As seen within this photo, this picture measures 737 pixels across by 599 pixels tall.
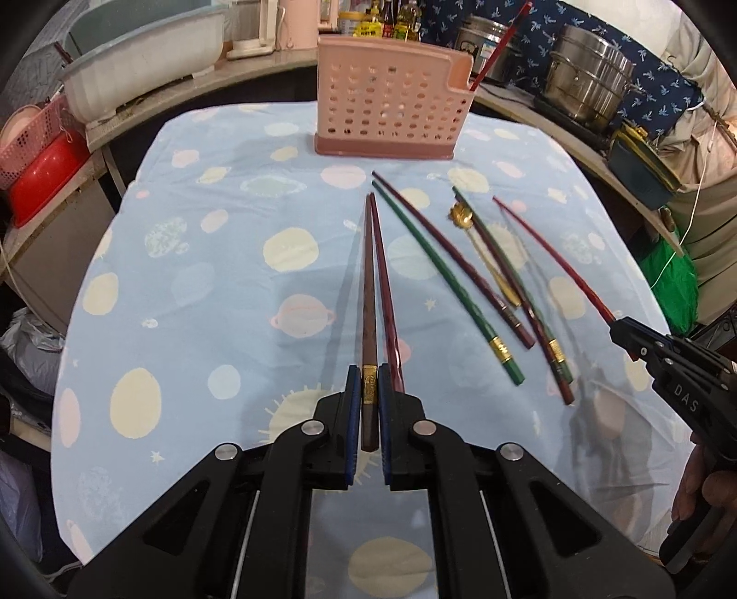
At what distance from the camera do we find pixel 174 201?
245mm

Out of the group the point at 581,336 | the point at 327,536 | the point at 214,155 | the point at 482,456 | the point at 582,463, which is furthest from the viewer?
the point at 214,155

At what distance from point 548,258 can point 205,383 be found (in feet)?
1.086

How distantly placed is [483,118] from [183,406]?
63.7 cm

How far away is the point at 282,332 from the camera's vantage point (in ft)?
0.608

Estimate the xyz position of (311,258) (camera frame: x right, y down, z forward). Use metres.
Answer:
(-0.046, -0.032, 0.222)

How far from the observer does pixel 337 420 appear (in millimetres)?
81

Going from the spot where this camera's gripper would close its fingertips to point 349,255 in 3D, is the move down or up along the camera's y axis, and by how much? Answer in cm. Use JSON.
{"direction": "up", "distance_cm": 7.0}

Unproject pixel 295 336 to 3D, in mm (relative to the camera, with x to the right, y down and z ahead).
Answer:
(-49, 25, 185)

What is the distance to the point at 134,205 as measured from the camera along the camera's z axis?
233mm

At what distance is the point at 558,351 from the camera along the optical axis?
0.638 ft

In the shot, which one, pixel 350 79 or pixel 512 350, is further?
pixel 350 79

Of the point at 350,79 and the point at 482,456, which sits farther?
the point at 350,79

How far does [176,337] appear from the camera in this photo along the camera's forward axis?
0.566 ft

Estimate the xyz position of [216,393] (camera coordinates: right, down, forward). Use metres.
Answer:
(-0.098, 0.060, 0.157)

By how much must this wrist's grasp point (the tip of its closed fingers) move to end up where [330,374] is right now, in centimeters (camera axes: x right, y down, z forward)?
(-2.4, 1.3, 4.3)

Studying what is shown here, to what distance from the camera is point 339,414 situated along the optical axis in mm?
85

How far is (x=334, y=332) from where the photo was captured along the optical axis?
190 millimetres

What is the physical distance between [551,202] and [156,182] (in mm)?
517

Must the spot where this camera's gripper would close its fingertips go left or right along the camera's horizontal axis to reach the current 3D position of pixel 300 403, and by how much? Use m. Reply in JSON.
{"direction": "left", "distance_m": 0.041}

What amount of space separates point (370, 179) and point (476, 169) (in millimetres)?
153

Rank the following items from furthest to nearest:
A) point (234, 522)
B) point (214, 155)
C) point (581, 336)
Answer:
point (214, 155) → point (581, 336) → point (234, 522)

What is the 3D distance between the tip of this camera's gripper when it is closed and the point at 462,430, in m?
0.082

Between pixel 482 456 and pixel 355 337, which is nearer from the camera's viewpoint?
pixel 482 456

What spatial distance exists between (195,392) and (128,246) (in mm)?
183

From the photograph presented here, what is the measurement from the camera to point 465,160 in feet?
1.114

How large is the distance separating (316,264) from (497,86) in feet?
3.473
